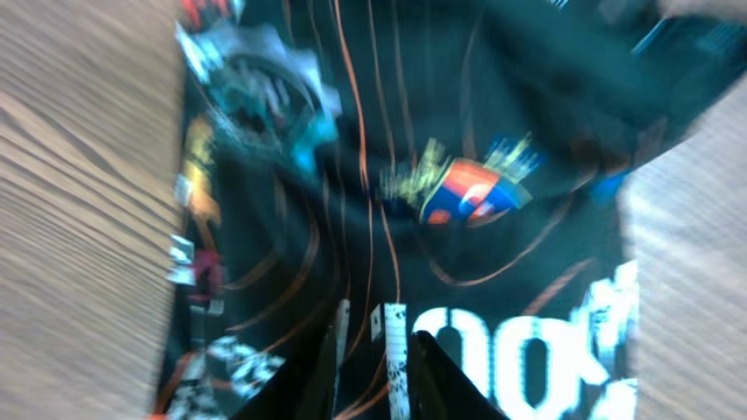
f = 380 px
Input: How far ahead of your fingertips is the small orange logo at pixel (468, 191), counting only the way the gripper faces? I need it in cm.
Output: 9.7
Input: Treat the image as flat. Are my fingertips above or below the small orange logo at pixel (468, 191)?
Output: below
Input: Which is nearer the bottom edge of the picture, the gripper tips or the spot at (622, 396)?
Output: the spot at (622, 396)
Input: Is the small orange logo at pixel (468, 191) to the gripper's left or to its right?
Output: right
